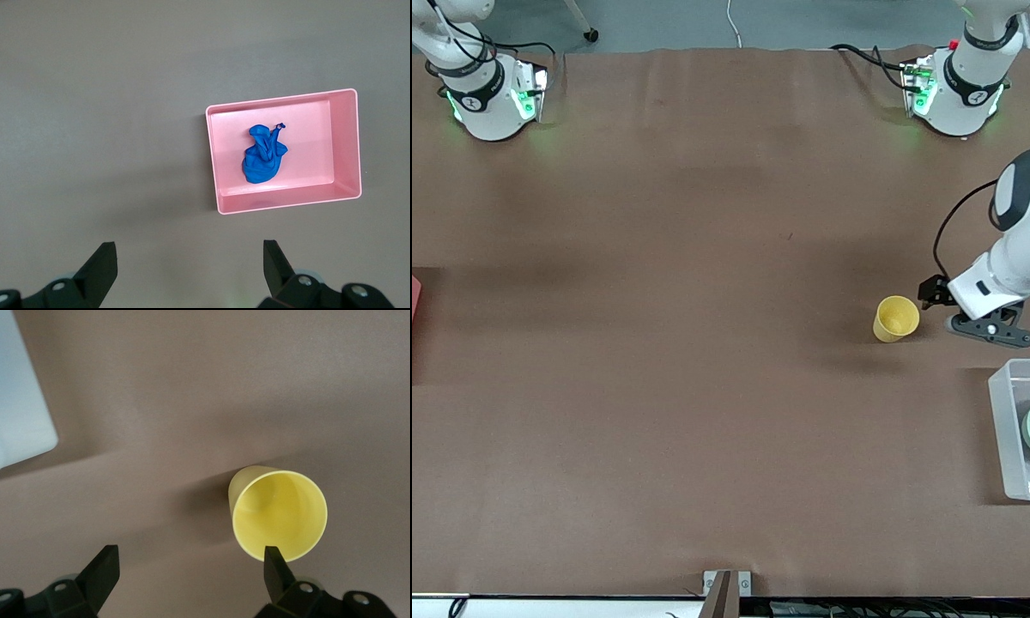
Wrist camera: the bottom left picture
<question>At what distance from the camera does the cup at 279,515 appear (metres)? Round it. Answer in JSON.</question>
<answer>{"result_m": 0.25}</answer>
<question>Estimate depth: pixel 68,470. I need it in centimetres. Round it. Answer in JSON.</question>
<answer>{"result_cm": 25}</answer>
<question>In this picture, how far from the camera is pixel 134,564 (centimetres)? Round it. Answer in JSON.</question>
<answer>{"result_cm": 28}</answer>
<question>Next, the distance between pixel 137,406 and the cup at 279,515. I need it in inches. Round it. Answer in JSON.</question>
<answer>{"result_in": 7}</answer>
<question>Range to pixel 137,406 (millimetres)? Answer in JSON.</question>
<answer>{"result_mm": 248}</answer>
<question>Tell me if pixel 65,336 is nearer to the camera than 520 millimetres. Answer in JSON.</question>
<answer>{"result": true}</answer>
